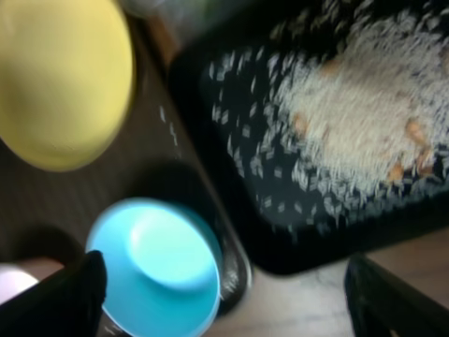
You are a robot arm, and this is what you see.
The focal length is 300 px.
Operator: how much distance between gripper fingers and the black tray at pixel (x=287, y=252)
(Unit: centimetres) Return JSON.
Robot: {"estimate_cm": 17.2}
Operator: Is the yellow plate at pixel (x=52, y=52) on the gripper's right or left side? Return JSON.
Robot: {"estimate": "left"}
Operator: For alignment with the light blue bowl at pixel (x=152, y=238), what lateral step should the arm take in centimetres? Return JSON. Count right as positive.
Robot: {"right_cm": -6.7}
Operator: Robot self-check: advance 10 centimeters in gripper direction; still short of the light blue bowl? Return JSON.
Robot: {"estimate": true}
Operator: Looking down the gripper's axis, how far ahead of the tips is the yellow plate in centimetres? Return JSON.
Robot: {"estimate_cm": 24.4}
